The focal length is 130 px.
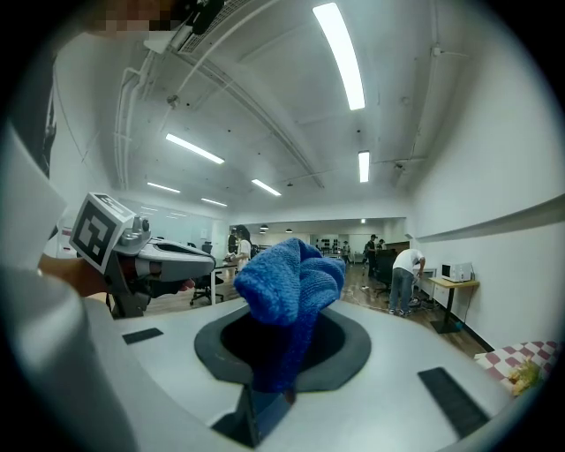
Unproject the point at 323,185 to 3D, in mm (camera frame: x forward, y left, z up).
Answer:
(4558, -1362, 1484)

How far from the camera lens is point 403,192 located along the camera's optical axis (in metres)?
3.259

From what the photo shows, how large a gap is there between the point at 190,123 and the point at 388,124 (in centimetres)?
392.8

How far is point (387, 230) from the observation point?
4.762 metres

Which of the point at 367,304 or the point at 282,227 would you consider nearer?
the point at 367,304

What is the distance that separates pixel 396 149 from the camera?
2171 mm

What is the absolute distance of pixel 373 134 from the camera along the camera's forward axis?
2021 mm

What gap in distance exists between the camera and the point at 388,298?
7.837 feet

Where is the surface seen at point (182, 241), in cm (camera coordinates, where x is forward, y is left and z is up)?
(471.1, 427.3, -58.7)

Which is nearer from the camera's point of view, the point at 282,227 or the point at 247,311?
the point at 247,311

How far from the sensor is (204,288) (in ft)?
7.064

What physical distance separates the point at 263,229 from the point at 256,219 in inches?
25.06

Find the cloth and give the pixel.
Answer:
(287, 287)

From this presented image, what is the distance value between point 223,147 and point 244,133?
814 millimetres

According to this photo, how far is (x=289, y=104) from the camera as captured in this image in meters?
1.747

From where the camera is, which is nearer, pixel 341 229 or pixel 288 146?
pixel 288 146

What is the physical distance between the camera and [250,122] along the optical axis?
87.50 inches

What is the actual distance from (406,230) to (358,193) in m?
1.908
